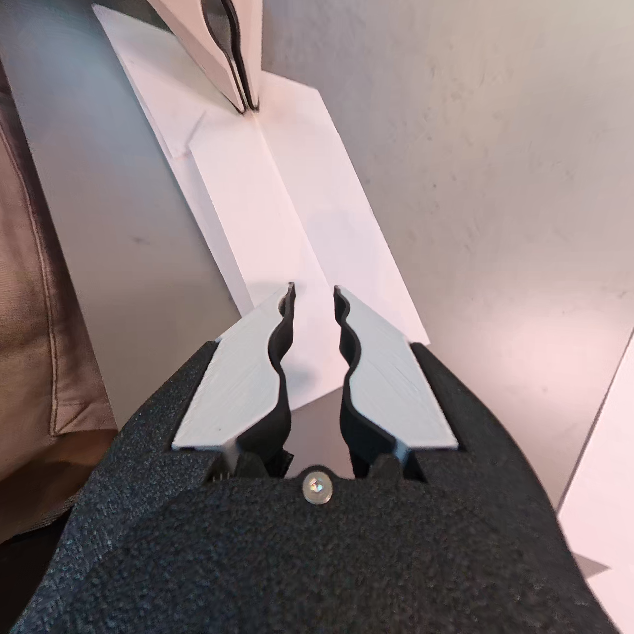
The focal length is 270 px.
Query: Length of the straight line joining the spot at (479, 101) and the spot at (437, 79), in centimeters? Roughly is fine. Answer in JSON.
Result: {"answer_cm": 3}
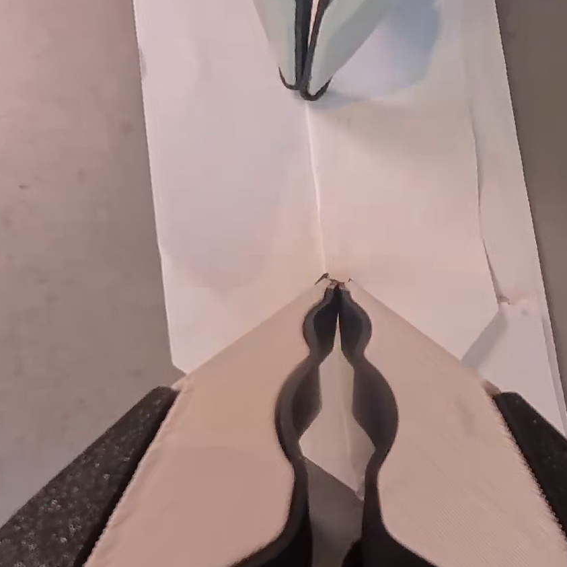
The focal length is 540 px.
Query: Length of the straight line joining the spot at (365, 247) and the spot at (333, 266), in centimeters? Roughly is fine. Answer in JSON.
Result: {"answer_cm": 1}
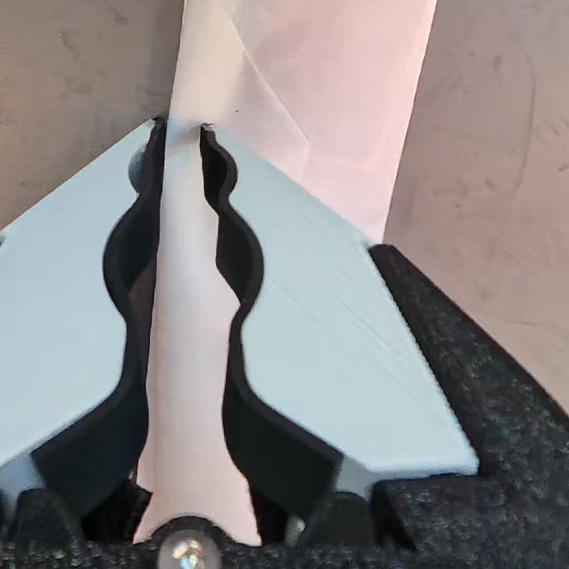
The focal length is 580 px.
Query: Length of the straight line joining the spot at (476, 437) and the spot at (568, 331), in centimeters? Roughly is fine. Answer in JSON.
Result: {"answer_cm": 14}
